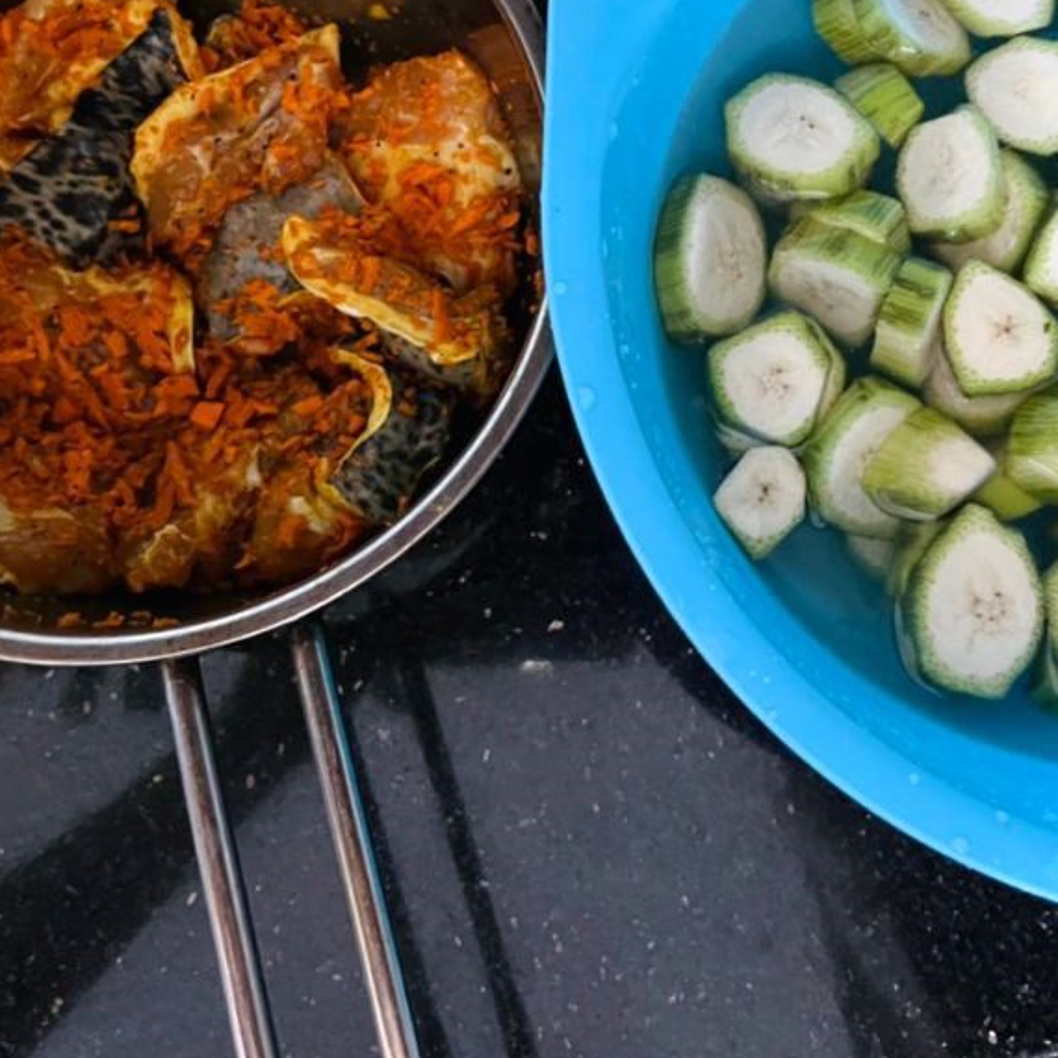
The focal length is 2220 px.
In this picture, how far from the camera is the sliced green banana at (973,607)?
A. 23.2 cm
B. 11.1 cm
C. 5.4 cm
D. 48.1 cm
D

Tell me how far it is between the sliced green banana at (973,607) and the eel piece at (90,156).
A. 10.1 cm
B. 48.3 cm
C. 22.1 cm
C

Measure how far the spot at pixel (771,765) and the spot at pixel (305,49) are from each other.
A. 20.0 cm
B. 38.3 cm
A

